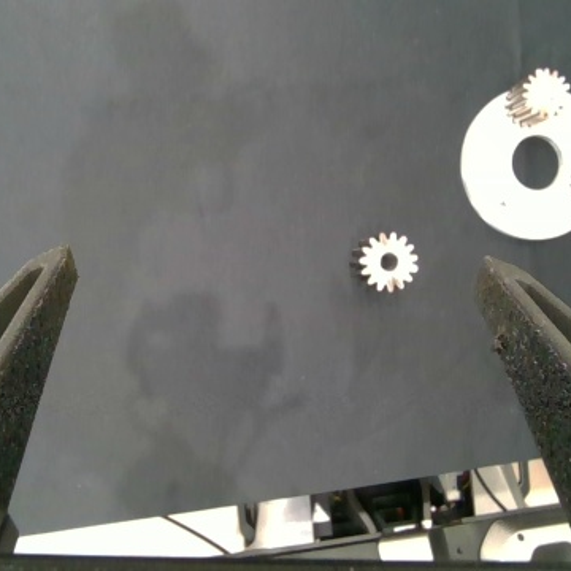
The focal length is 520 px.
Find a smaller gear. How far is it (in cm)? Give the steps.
Pixel: (386, 259)
Edge pixels: (374, 238), (400, 289)
Size in pixels = sqrt((400 - 374)^2 + (289 - 238)^2) = 57 px
Actual size: about 4.8 cm
Depth = focal length * actual size / size in pixels = 520 * 4.8 / 57 = 43.8 cm
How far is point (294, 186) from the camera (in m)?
0.459
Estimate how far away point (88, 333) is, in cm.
44.7
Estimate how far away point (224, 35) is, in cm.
45.2
